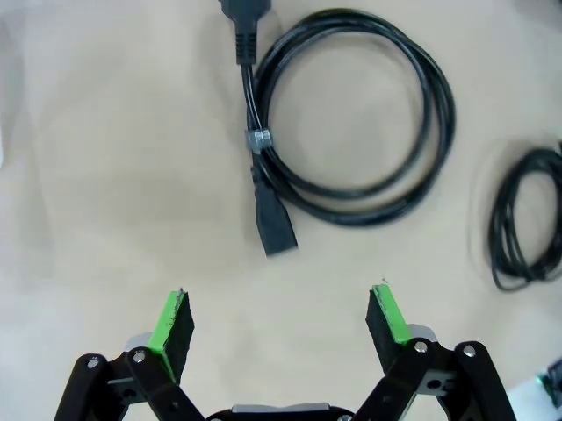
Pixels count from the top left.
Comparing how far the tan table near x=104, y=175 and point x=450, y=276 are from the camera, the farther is point x=450, y=276.
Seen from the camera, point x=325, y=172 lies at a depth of 218 mm.
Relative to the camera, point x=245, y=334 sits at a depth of 241 mm.
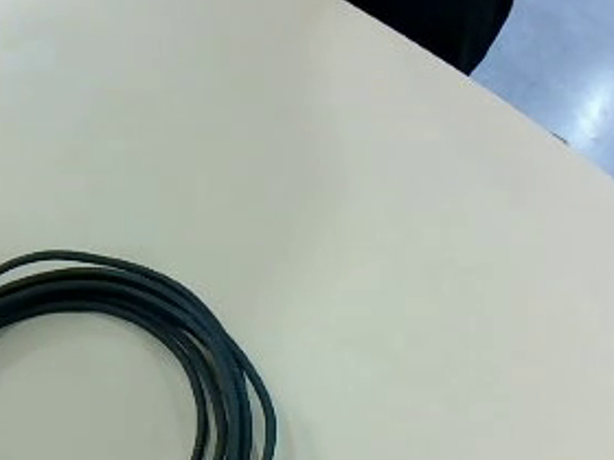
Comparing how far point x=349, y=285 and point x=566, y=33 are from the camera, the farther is point x=566, y=33.
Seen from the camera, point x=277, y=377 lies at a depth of 341 mm.
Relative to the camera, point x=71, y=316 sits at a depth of 340 mm.
